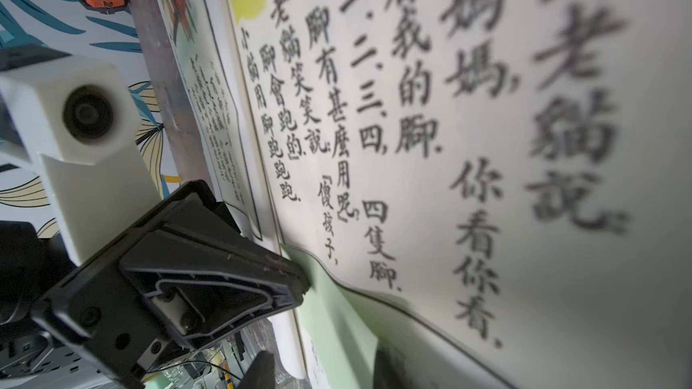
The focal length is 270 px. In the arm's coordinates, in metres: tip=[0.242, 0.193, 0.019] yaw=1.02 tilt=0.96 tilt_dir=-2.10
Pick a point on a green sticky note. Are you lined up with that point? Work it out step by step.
Green sticky note: pixel (328, 306)
Spot straight below the gripper: (351, 343)
Error right in the picture ≈ -0.015 m
Error up in the picture ≈ 0.005 m
Picture right, in the arm's axes = (cos(yaw), sin(yaw)) = (cos(1.02), sin(1.02)) = (0.523, 0.852)
Picture up, in the arm's axes = (-sin(yaw), cos(yaw)) = (-0.852, 0.523)
Move = error right · picture right + error up · picture up = -0.015 · (0.523, 0.852) + 0.005 · (-0.852, 0.523) = (-0.012, -0.010) m
Target = tip + move = (0.242, 0.193) + (-0.012, -0.010) = (0.230, 0.183) m
Distance to move = √((-0.012)² + (-0.010)²) = 0.016 m
Lined up (within 0.02 m)? 0.016 < 0.02, so yes
